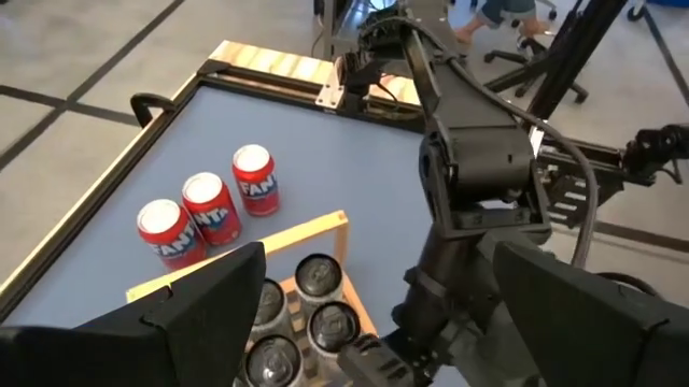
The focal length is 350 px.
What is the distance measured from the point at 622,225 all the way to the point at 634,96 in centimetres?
120.9

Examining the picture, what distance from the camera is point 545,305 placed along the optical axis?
83 millimetres

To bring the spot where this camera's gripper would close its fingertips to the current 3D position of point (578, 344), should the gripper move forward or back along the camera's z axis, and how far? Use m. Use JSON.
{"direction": "back", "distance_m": 0.037}

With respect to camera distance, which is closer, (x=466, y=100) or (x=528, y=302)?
(x=528, y=302)

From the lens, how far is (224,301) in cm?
7.9

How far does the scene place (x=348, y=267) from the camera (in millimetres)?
587

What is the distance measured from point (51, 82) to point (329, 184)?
2272mm

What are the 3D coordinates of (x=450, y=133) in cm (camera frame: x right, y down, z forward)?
(7.5, -4.6, 25.3)

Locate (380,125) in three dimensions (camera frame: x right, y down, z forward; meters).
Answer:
(0.078, -0.170, 0.821)

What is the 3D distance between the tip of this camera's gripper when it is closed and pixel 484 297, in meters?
0.151

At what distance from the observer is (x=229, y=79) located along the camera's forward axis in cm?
88.5

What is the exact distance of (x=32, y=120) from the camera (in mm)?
1837

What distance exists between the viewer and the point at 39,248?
55.2 centimetres

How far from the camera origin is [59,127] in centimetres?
182.0

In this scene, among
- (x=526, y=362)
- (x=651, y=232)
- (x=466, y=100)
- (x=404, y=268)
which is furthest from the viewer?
(x=651, y=232)

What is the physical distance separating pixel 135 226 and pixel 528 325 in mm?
664

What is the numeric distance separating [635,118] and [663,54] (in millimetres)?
1075

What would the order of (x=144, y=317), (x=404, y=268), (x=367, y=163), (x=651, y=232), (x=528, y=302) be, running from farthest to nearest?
(x=651, y=232), (x=367, y=163), (x=404, y=268), (x=528, y=302), (x=144, y=317)

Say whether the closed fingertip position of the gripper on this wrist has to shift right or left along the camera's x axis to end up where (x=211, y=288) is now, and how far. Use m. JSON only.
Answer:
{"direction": "left", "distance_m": 0.039}

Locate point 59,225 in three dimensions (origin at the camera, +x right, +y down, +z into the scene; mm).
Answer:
(-488, 47, 584)

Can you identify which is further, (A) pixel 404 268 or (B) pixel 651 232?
(B) pixel 651 232

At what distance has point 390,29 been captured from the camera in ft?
1.201

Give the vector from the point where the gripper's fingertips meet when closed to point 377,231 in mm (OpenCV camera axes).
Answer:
(44, 43, 526)

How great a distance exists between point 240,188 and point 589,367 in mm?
573

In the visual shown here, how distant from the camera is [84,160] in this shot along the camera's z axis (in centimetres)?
169.5

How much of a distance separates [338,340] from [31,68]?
2.747 m

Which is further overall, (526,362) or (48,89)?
(48,89)
